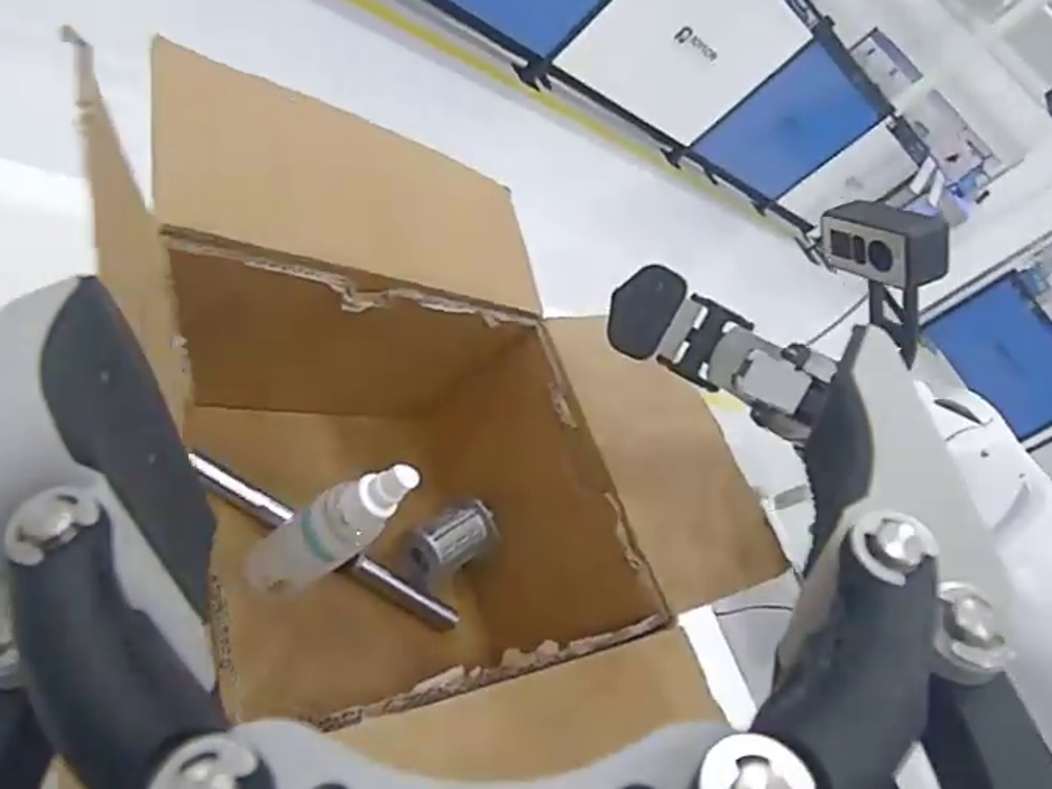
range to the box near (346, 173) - 47.7 centimetres
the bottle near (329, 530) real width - 4.5 centimetres
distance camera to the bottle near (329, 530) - 41.1 centimetres
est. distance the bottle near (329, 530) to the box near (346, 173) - 22.0 centimetres
